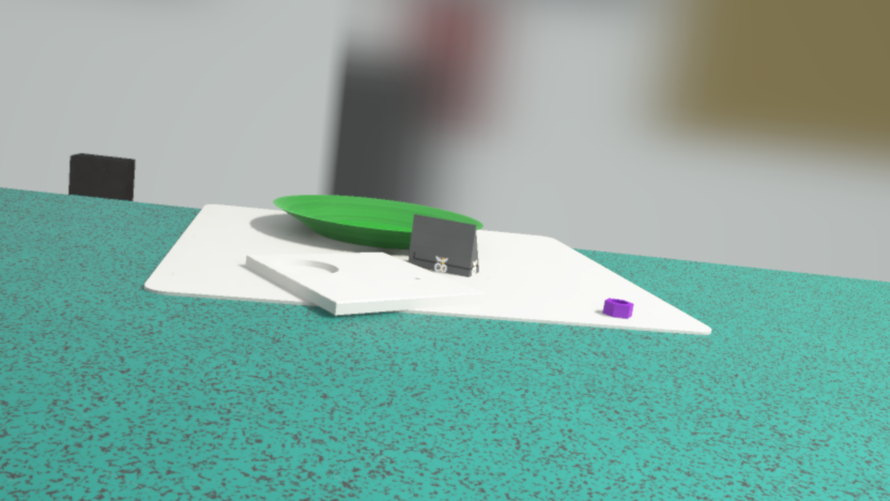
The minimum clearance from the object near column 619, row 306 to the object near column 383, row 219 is 17.2 centimetres.
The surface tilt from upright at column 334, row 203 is 62 deg.
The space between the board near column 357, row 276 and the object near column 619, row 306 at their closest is 9.0 centimetres.
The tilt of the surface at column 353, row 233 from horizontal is 29 deg.
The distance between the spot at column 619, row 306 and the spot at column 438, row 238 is 16.1 centimetres.
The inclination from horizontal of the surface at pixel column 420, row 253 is 90 deg.
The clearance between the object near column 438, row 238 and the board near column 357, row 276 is 1.7 centimetres.
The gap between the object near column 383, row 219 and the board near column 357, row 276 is 2.7 centimetres.
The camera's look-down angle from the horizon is 10 deg.
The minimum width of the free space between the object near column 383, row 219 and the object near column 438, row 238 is 1.5 centimetres.
